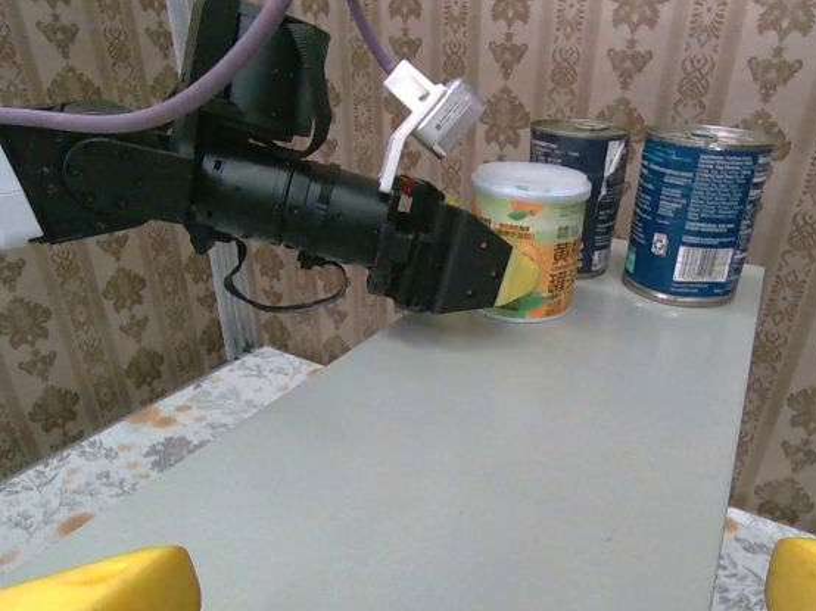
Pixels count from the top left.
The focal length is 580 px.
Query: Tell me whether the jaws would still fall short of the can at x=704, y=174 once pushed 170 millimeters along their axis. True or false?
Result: True
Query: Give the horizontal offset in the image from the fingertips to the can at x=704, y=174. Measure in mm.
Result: right by 147
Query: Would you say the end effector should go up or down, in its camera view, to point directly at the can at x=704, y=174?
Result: up
